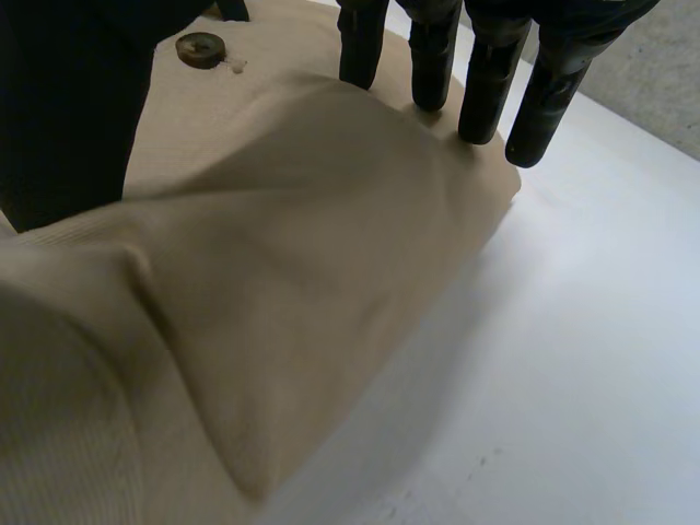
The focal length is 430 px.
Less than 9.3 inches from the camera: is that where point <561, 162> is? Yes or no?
no
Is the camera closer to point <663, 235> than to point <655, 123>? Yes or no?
yes
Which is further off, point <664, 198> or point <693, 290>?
point <664, 198>
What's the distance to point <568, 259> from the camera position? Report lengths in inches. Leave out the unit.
12.5
